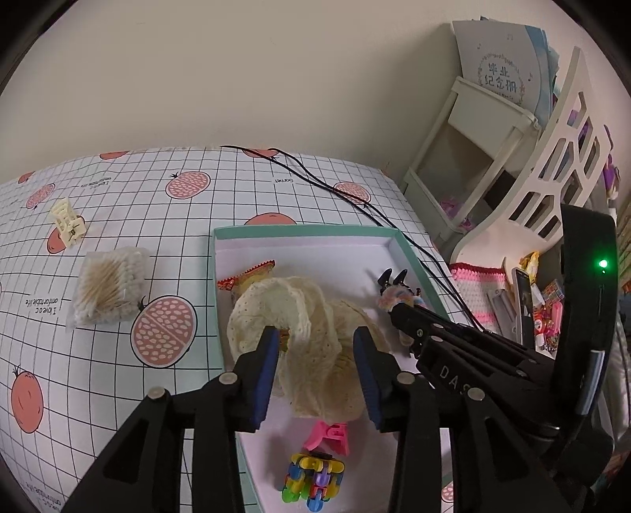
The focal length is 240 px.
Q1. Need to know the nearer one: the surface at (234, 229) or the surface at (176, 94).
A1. surface at (234, 229)

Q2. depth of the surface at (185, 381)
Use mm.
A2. 160

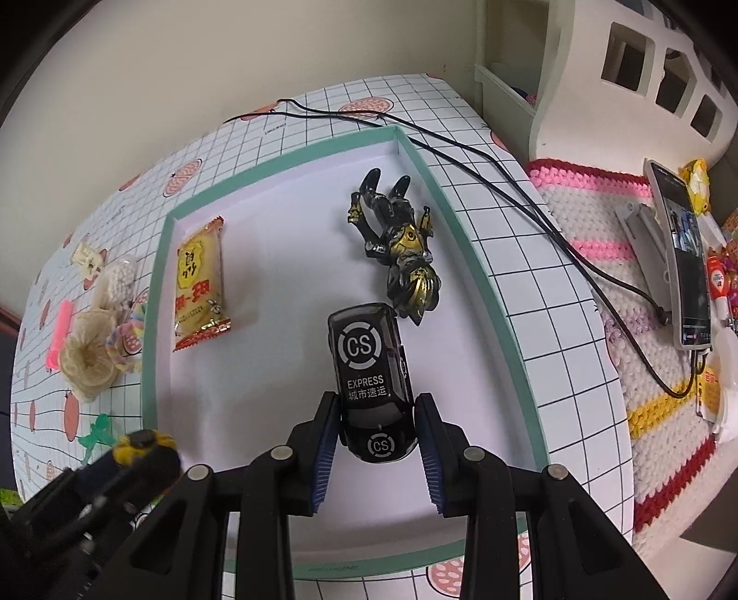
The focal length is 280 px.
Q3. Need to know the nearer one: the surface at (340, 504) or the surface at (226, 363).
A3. surface at (340, 504)

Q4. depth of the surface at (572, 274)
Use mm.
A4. 166

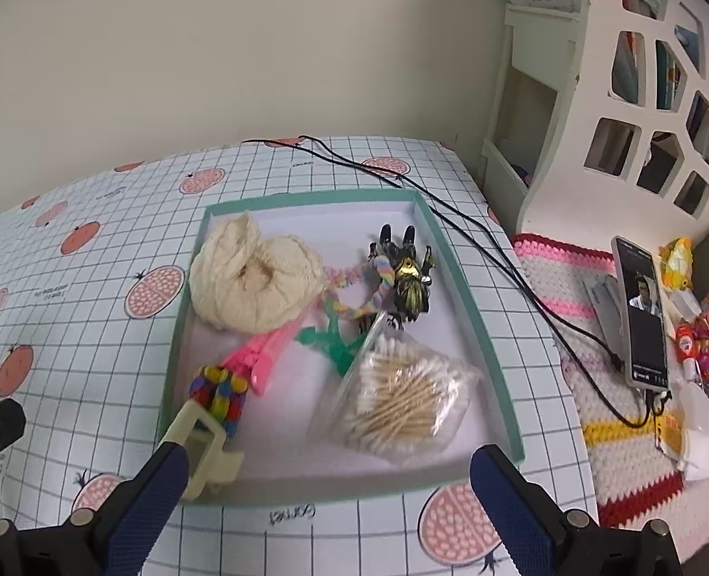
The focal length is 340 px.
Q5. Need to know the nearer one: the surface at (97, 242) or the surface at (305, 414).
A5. surface at (305, 414)

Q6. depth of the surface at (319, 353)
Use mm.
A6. 253

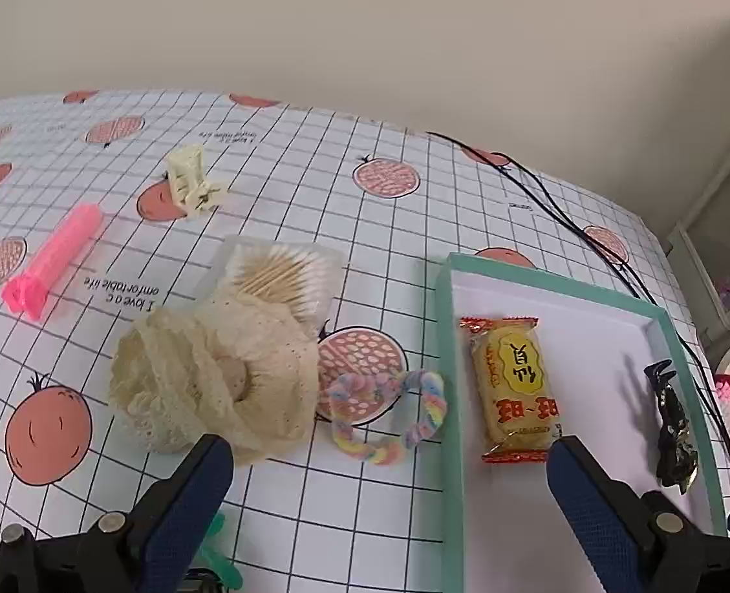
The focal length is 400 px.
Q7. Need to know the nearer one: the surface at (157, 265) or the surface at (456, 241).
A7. surface at (157, 265)

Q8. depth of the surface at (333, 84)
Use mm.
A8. 467

